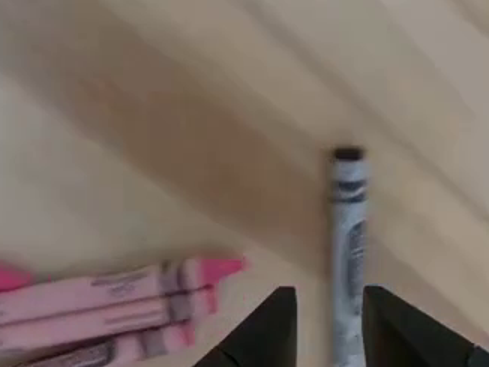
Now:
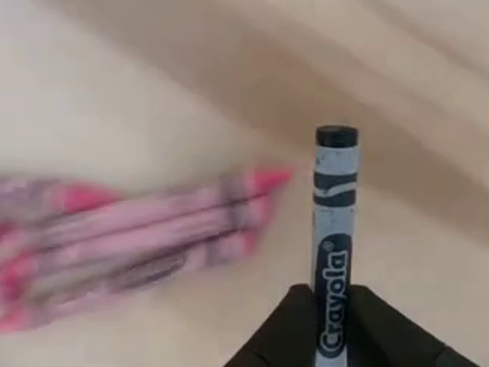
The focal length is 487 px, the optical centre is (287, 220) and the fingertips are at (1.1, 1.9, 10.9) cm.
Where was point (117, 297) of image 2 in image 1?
out of view
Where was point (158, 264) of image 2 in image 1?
[76, 356]
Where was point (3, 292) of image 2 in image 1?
out of view
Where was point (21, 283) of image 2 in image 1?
out of view
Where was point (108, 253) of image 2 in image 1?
[14, 345]
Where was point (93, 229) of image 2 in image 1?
out of view
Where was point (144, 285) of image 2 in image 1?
out of view
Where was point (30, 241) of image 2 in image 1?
out of view
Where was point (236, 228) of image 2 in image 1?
[176, 320]
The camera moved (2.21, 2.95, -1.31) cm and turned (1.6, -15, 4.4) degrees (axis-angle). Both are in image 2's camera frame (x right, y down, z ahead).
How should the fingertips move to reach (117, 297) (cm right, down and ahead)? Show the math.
Match in image 1: out of view, so can't triangulate
Depth ≈ 15.3 cm
Right of the camera = (x − centre x) × depth ÷ focal length = (117 − 287) × 15.3 ÷ 487 = -5.3 cm
Down from the camera = (y − centre y) × depth ÷ focal length = (297 − 220) × 15.3 ÷ 487 = 2.4 cm
From the fingertips = (right, down, depth) − fingertips = (-5.3, 2.4, 15.3) − (1.1, 1.9, 10.9) = (-6.4, 0.5, 4.4) cm
Between the fingers? no
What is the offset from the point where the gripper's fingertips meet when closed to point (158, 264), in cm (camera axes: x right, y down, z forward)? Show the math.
Match in image 1: (76, 356)
Lens distortion: small
With the camera's turn undone = (76, 356) rotated by (-1.6, 15, -4.4) degrees = (224, 371)
Shift in y = 371 − 264 = 107 px
Pixels from centre = 371 − 220 = 151 px
Depth = (focal length × move down − pixels from centre × move ahead) ÷ shift = (487 × 2.95 − 151 × (-1.31)) ÷ 107 = (1436.65 − (-197.81)) ÷ 107 = 1634.46 ÷ 107 = 15.3 cm
Right of the camera = (x − centre x) × depth ÷ focal length = (158 − 287) × 15.3 ÷ 487 = -4.1 cm
Down from the camera = (y − centre y) × depth ÷ focal length = (264 − 220) × 15.3 ÷ 487 = 1.4 cm
From the fingertips = (right, down, depth) − fingertips = (-4.1, 1.4, 15.3) − (1.1, 1.9, 10.9) = (-5.2, -0.5, 4.4) cm
Between the fingers? no
